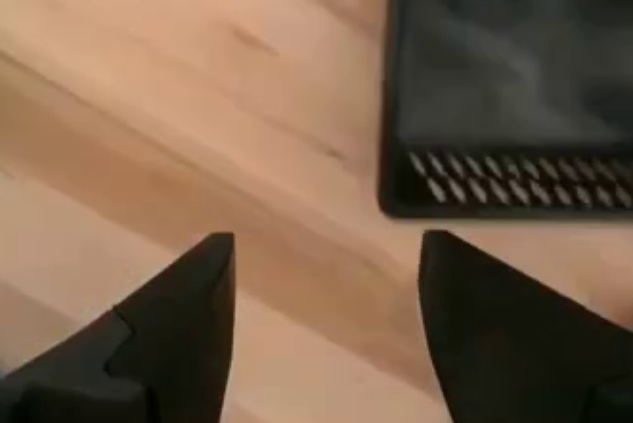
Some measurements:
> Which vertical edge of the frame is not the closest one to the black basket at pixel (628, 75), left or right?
left
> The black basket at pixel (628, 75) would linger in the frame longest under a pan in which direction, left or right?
right
